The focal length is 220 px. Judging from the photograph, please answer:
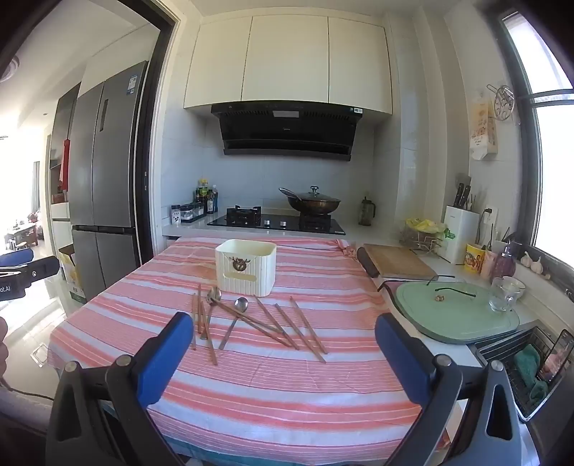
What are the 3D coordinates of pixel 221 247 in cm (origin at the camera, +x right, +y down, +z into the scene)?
(-18.6, -0.1, 65.2)

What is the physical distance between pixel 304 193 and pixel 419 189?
0.676m

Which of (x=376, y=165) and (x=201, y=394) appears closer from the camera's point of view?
(x=201, y=394)

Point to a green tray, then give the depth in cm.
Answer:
[456,315], 38.9 cm

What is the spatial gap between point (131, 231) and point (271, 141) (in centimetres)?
105.9

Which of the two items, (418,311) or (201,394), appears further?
(418,311)

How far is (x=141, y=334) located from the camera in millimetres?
395

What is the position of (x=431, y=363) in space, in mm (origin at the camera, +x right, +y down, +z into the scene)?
(56, 44, 61)

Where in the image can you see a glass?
(502,299)

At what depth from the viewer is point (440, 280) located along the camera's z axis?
0.586 metres

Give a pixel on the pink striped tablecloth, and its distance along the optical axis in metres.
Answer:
(273, 380), 0.334 metres

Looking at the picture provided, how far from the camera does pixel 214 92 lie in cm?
104.9

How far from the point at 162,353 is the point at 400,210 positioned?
48.14 inches

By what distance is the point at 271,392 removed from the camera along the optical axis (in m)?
0.307

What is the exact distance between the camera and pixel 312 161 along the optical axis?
59.07 inches

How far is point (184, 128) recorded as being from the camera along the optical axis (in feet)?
3.841

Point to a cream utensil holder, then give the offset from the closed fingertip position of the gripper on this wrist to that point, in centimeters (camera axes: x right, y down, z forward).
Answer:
(246,267), offset (-10.2, 1.8, 46.5)

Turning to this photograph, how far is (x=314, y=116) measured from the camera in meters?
1.182

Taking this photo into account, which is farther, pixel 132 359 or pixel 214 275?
pixel 214 275

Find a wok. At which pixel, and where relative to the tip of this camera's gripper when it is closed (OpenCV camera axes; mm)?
(312,204), offset (161, -272, 1065)

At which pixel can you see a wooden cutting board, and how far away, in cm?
(398, 265), 68.4 cm

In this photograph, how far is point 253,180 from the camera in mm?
1575

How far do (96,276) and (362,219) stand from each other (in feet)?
6.718
